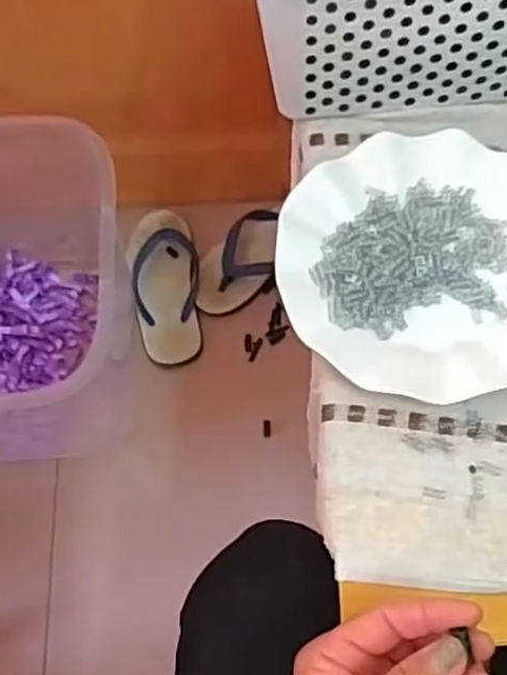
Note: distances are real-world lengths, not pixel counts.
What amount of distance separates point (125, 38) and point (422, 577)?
0.682 metres

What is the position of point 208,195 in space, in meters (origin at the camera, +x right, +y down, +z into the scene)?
(-0.059, -0.185, 1.068)

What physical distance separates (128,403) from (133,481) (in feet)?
0.340

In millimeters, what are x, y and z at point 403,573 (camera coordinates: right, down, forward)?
(84, 133, 393)

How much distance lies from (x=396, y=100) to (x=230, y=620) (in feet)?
1.207

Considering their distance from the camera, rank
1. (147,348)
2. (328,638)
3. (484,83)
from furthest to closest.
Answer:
(147,348) > (484,83) > (328,638)

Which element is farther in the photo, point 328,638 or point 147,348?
point 147,348

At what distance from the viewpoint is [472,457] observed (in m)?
0.419

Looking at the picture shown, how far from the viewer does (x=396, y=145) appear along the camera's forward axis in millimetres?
501

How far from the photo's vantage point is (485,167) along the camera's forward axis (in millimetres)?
492

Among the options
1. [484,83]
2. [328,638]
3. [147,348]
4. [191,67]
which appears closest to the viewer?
[328,638]

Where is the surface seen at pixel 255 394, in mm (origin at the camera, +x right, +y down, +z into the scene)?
(5, 84, 1011)

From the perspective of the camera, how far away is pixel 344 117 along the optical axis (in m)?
0.535

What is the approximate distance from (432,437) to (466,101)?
24.1 cm

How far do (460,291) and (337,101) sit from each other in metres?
0.156

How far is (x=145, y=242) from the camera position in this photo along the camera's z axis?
106.5cm

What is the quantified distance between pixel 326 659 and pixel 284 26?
36.2 cm

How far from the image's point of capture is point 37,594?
2.903 ft

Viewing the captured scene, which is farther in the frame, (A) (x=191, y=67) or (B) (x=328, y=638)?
(A) (x=191, y=67)

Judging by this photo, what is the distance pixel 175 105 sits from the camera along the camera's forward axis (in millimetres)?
936

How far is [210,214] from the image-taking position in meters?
1.082

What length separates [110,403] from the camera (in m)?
0.978
